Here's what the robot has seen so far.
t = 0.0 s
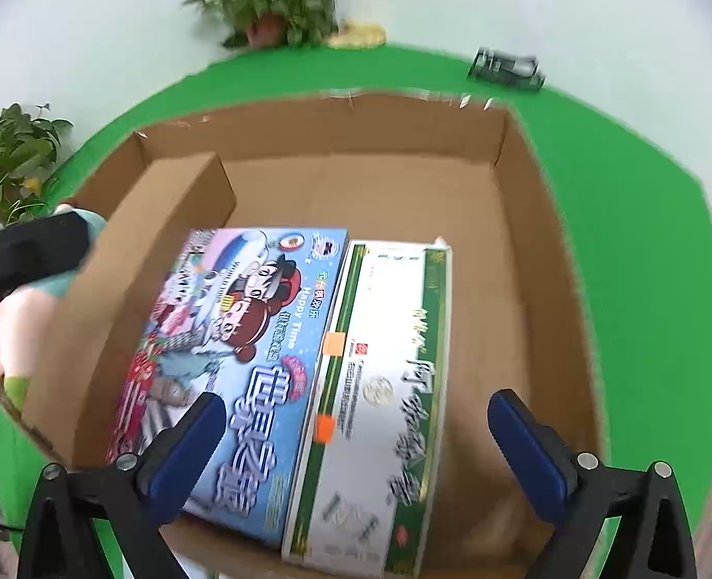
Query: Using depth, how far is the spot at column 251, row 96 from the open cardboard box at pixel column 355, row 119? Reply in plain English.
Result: The open cardboard box at pixel column 355, row 119 lies at a distance from the spot at column 251, row 96 of about 38.1 cm.
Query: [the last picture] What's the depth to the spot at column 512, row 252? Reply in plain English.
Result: Measured from the camera, the spot at column 512, row 252 is 22.6 cm away.
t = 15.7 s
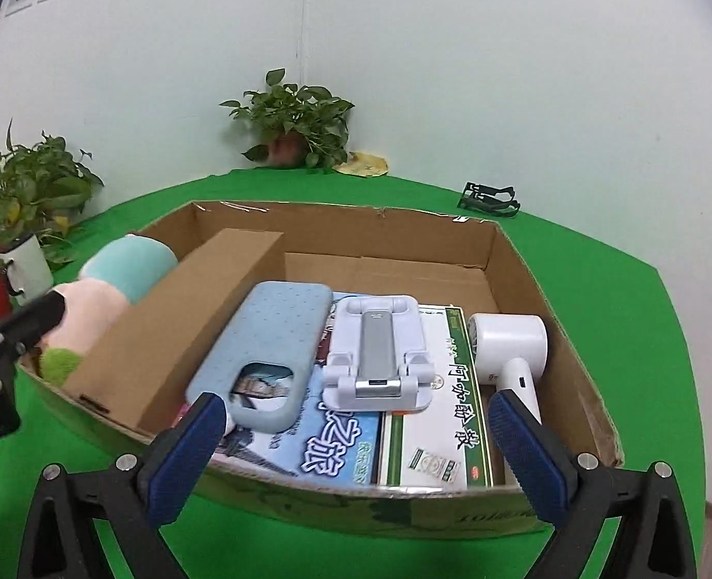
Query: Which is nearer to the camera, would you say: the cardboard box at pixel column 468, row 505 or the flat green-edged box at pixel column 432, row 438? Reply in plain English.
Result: The cardboard box at pixel column 468, row 505 and the flat green-edged box at pixel column 432, row 438 differ in depth, and the closer of them is the cardboard box.
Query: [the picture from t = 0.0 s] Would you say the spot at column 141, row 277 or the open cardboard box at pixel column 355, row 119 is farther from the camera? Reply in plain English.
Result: As for the spot at column 141, row 277 and the open cardboard box at pixel column 355, row 119, the farther away is the open cardboard box at pixel column 355, row 119.
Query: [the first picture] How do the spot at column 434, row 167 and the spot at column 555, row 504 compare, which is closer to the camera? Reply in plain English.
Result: Between the spot at column 434, row 167 and the spot at column 555, row 504, the one closer to the camera is the spot at column 555, row 504.
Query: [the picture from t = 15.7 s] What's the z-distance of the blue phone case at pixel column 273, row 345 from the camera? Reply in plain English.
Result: The blue phone case at pixel column 273, row 345 sits 22.2 cm from the camera.
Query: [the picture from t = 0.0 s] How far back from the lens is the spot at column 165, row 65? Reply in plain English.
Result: As far as I can tell, the spot at column 165, row 65 is 72.6 cm from the camera.
